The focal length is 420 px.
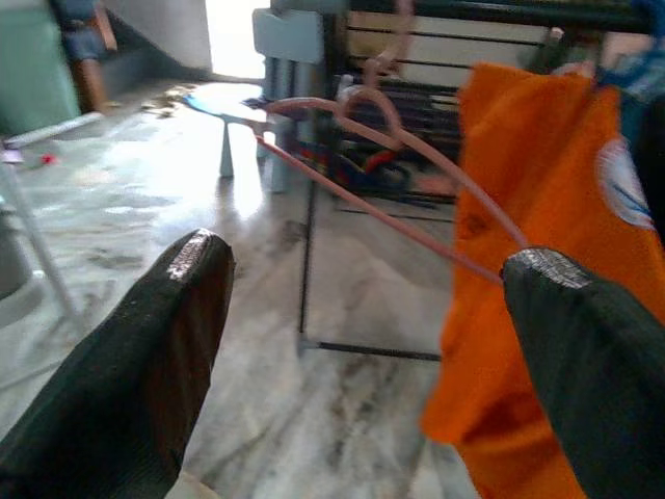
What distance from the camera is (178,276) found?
0.242 feet

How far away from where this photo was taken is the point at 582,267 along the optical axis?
0.081 meters

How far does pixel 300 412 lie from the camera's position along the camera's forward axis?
3.030ft

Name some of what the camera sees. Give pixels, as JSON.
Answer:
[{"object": "hanger", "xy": [358, 100]}]

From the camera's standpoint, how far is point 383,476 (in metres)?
0.834

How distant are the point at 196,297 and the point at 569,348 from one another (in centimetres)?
6.8

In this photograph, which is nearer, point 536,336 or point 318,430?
point 536,336

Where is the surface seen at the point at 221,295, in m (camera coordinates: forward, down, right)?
(0.092, 0.010, -0.024)

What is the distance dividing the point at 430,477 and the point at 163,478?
906 mm

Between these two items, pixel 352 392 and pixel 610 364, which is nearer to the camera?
pixel 610 364

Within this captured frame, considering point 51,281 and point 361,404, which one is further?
point 361,404

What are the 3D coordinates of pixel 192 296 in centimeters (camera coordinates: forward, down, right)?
(7.3, 0.8, -2.5)

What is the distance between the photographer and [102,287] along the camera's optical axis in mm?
1183

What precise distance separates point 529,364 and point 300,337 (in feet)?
3.125

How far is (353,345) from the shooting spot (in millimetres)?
1030

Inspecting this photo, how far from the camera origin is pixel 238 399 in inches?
36.84

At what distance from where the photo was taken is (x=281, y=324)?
1.112 metres
